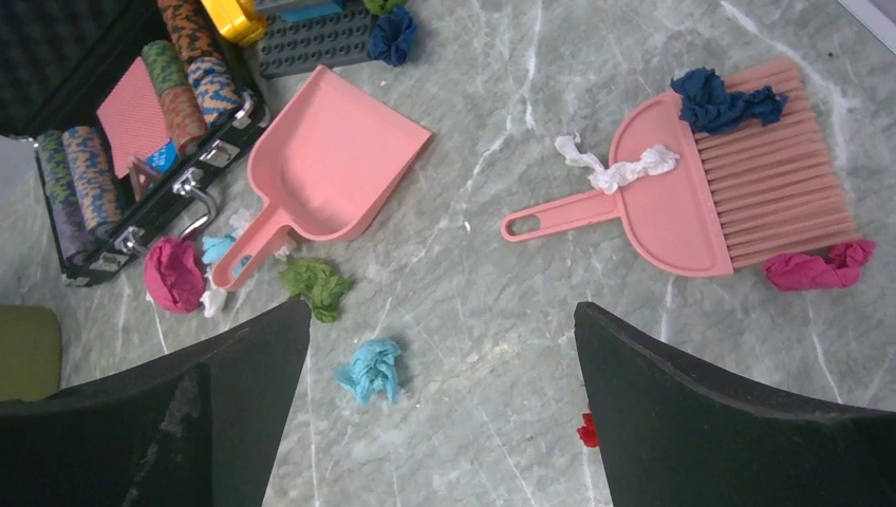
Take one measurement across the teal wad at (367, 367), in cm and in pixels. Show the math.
Actual size ~ 4.6 cm
Edges: (367, 340), (367, 402)
Size in pixels = 402 - 340 = 62 px
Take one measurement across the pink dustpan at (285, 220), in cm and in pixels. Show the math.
Actual size ~ 19.8 cm
Edges: (236, 289), (374, 99)
Size in pixels = sqrt((374 - 236)**2 + (289 - 99)**2) = 235 px
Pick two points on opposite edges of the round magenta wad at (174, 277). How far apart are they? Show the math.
Actual size ~ 7.0 cm
Edges: (174, 237), (174, 312)
Size in pixels = 312 - 237 = 75 px
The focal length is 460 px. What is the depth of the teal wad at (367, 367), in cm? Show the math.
Depth = focal length * actual size / size in pixels = 460 * 4.6 / 62 = 34.1 cm
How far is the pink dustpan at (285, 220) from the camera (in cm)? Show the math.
Depth = focal length * actual size / size in pixels = 460 * 19.8 / 235 = 38.8 cm
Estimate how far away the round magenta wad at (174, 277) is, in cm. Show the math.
Depth = focal length * actual size / size in pixels = 460 * 7.0 / 75 = 42.9 cm
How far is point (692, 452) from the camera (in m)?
0.072
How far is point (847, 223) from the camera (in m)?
0.244
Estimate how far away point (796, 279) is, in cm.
23.9
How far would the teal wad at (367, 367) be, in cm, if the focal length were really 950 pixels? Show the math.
Depth = focal length * actual size / size in pixels = 950 * 4.6 / 62 = 70.5 cm
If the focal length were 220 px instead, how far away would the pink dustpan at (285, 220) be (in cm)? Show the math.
Depth = focal length * actual size / size in pixels = 220 * 19.8 / 235 = 18.5 cm
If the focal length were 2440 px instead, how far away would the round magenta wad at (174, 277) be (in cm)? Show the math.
Depth = focal length * actual size / size in pixels = 2440 * 7.0 / 75 = 227.7 cm
